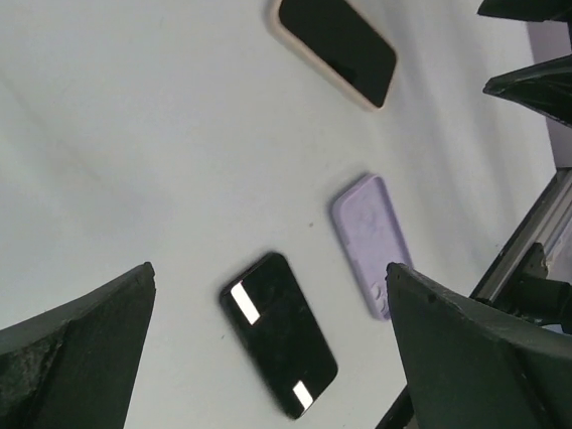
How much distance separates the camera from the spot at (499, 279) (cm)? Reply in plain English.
In this image, the depth of the spot at (499, 279) is roughly 58.8 cm.
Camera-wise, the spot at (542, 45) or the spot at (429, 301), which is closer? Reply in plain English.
The nearer to the camera, of the spot at (542, 45) and the spot at (429, 301), is the spot at (429, 301).
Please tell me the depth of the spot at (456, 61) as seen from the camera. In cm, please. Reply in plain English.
Judging by eye, the spot at (456, 61) is 50.5 cm from the camera.
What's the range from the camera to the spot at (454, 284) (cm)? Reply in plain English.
The spot at (454, 284) lies at roughly 52.0 cm from the camera.
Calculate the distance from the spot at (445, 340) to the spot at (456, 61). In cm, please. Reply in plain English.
The vector from the spot at (445, 340) to the spot at (456, 61) has a length of 49.6 cm.
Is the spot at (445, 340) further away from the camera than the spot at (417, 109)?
Nope.
